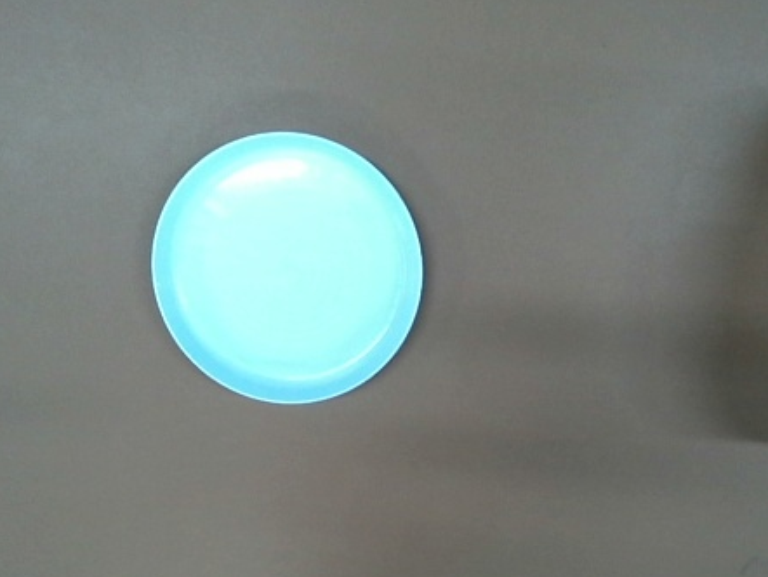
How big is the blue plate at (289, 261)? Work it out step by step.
Physical span ≈ 18.4 cm
Opposite edges: (287, 132), (287, 402)
Apparent span = 402 − 132 = 270 px
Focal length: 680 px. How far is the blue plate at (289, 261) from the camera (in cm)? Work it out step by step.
Depth = focal length × physical span ÷ apparent span = 680 × 18.4 ÷ 270 = 46.3 cm
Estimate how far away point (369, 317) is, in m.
0.483
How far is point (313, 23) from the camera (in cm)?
44.0
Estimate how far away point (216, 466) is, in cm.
51.3
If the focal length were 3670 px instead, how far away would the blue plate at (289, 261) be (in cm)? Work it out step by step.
Depth = focal length × physical span ÷ apparent span = 3670 × 18.4 ÷ 270 = 250.1 cm
